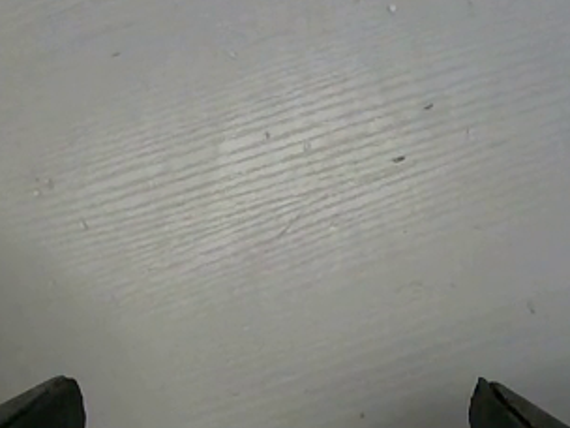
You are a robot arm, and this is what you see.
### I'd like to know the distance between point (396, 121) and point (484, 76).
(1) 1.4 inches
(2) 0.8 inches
1

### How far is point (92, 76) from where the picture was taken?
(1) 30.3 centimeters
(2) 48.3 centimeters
1

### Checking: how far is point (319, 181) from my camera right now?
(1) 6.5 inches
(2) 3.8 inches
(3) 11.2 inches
3

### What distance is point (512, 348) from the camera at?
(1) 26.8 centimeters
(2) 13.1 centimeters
1

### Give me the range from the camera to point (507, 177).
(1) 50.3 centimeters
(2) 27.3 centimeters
2

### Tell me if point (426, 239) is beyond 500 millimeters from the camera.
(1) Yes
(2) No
2

